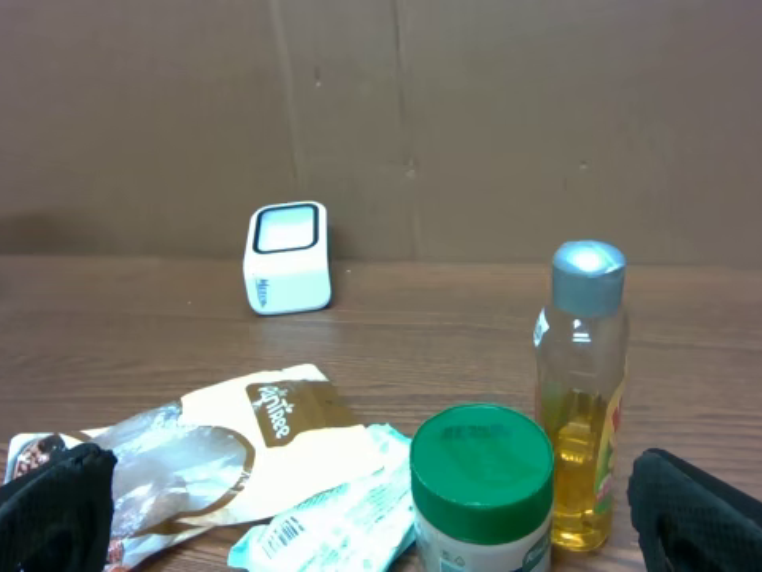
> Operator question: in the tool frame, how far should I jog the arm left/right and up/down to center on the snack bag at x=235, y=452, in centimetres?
Go 9.5 cm left and 15.9 cm down.
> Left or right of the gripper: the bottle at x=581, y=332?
Should be right.
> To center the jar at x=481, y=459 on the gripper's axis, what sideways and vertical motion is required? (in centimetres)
Go 4.2 cm right and 9.3 cm down.
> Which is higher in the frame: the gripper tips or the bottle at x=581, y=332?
The bottle at x=581, y=332 is higher in the frame.
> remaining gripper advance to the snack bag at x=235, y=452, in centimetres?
17.8 cm from the fingertips.
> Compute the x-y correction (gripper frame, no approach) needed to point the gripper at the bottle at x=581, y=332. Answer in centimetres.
It's 8.7 cm right and 4.4 cm down.
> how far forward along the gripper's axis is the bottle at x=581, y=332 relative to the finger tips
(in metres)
Roughly 0.128 m ahead of the tips.
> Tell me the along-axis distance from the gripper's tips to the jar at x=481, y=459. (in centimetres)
The jar at x=481, y=459: 10.2 cm.
